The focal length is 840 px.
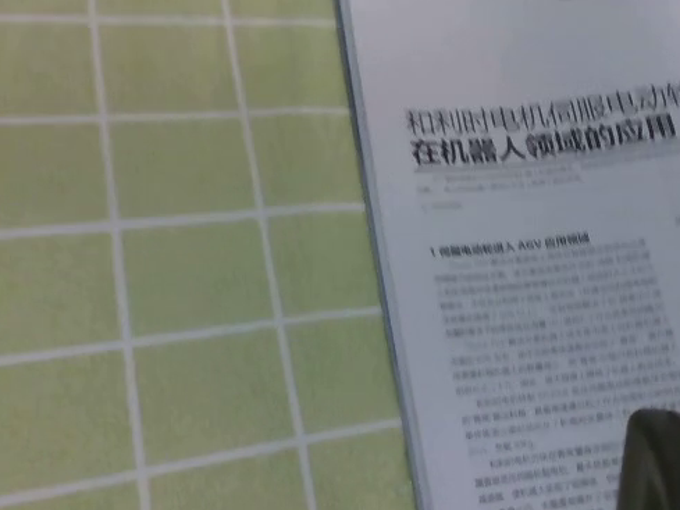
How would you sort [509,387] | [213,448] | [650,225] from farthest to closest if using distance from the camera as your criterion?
[650,225]
[509,387]
[213,448]

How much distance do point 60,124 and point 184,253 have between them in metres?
0.068

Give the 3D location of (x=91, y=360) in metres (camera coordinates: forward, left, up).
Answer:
(0.283, 0.083, -0.035)

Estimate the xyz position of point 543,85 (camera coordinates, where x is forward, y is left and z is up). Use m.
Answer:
(0.384, -0.093, 0.078)

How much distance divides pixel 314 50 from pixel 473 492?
0.192 meters

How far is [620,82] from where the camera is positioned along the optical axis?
397 mm

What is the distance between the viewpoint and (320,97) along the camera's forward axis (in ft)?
1.149

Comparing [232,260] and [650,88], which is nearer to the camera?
[232,260]

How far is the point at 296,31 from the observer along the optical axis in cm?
36.2

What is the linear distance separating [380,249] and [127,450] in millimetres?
120

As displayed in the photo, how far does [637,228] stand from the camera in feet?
1.197

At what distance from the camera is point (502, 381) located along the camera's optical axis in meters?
0.319

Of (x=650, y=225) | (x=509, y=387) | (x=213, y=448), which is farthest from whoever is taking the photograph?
(x=650, y=225)

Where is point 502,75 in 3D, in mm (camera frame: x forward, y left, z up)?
(380, -74, 81)

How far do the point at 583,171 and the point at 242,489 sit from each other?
0.202 metres

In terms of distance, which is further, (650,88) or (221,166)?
(650,88)

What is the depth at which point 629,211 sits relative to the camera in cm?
36.7

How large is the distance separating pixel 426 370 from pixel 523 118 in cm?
13.0

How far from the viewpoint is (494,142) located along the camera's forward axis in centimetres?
36.3

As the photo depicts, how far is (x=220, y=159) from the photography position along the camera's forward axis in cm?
32.7

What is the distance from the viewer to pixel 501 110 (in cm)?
37.2

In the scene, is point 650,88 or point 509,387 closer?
point 509,387

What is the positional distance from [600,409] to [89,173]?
213 mm
